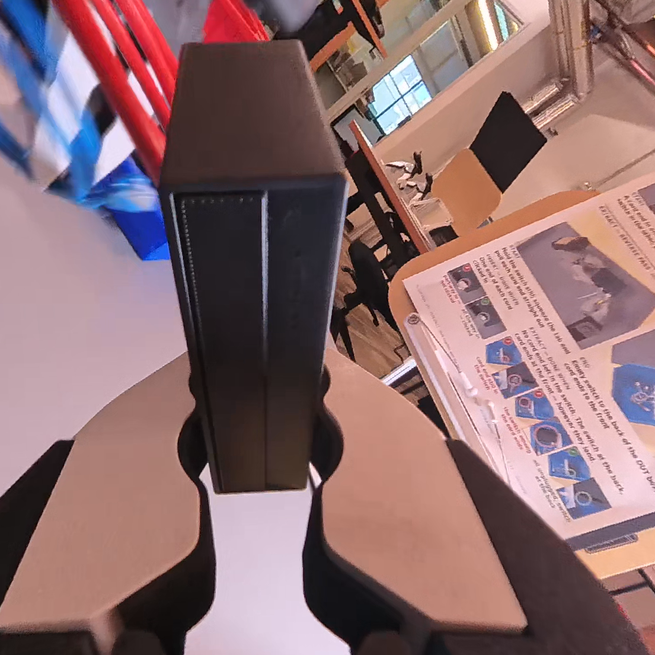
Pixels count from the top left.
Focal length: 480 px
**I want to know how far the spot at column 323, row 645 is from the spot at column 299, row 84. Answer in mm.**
396 mm

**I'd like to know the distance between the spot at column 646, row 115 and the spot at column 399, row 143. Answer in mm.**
2071 mm

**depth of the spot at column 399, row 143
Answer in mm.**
5406 mm

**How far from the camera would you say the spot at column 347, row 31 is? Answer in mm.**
3866 mm

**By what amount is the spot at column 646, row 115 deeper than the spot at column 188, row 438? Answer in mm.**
4727 mm

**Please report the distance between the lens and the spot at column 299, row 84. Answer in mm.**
86 mm

